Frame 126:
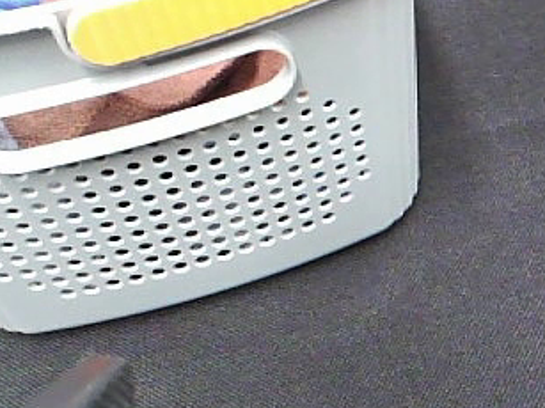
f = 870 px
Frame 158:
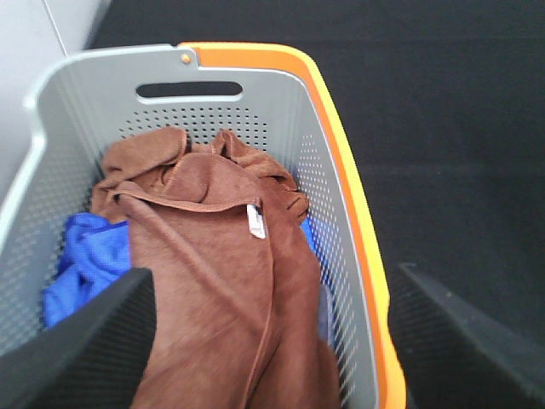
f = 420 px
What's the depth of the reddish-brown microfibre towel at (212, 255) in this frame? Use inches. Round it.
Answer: 15 inches.
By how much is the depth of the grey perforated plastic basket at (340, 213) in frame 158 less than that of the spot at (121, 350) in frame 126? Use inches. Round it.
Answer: 4 inches.
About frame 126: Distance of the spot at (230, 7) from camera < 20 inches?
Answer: Yes.
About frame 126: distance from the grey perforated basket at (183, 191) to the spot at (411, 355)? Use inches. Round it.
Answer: 5 inches.
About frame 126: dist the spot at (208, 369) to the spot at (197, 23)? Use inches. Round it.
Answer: 7 inches.
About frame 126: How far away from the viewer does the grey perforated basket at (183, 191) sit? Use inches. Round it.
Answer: 15 inches.
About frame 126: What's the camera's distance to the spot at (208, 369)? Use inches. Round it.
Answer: 16 inches.
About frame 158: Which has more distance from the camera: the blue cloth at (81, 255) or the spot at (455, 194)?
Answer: The spot at (455, 194).
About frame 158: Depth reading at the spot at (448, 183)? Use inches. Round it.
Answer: 22 inches.
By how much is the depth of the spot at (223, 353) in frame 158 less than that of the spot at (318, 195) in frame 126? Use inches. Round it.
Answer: 3 inches.
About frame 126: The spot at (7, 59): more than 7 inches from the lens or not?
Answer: Yes.
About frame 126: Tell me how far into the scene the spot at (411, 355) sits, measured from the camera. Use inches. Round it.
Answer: 16 inches.
